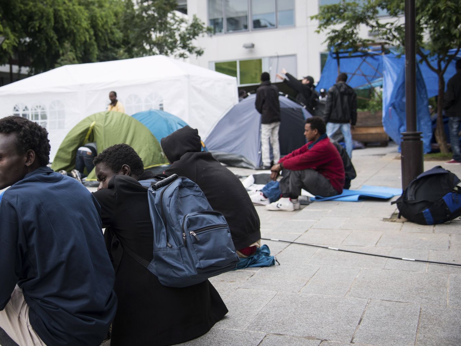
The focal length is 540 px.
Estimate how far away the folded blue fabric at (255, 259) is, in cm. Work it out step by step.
Opposite edges: (235, 269), (270, 250)
True span across the view ≈ 34.1 cm
Span in the image = √((270 - 235)² + (269 - 250)²) = 40 px
Distance = focal length · true span / span in the image = 540 · 34.1 / 40 = 460.4 cm
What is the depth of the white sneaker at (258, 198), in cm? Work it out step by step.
Opposite edges: (250, 199), (268, 199)
True span across the view ≈ 26.2 cm
Span in the image = 268 - 250 = 18 px
Distance = focal length · true span / span in the image = 540 · 26.2 / 18 = 786.0 cm
